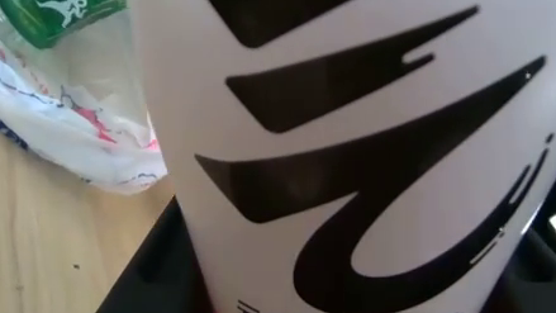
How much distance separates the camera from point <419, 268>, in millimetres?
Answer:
61
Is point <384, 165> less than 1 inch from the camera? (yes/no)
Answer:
No.
